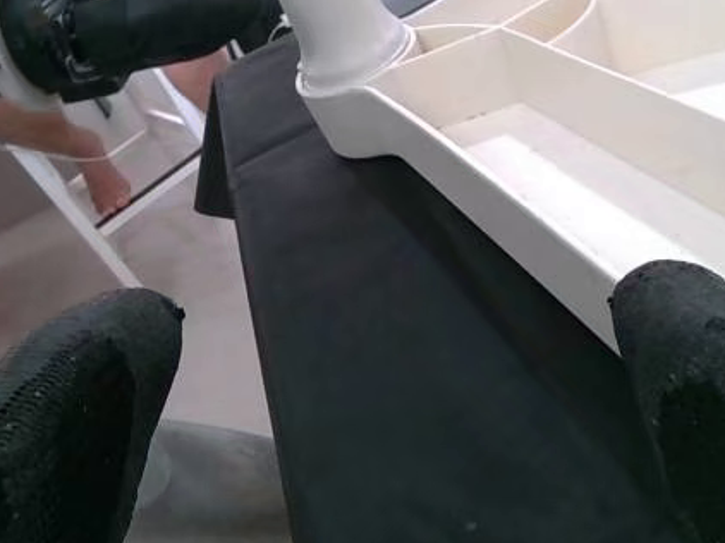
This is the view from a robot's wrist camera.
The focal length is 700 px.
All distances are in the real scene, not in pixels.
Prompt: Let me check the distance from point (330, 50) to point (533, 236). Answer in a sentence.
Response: The vector from point (330, 50) to point (533, 236) has a length of 0.171 m.

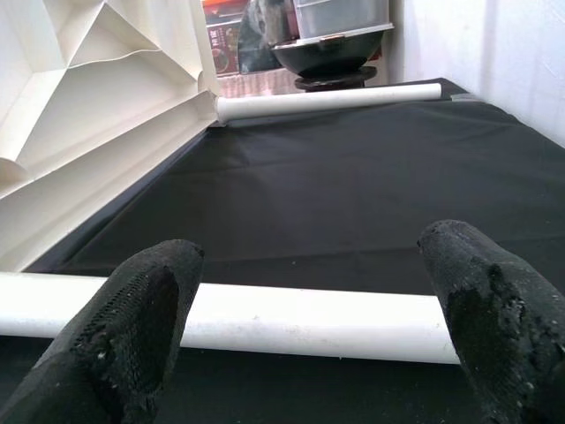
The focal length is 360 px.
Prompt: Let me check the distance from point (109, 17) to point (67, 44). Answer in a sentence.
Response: The vector from point (109, 17) to point (67, 44) has a length of 0.076 m.

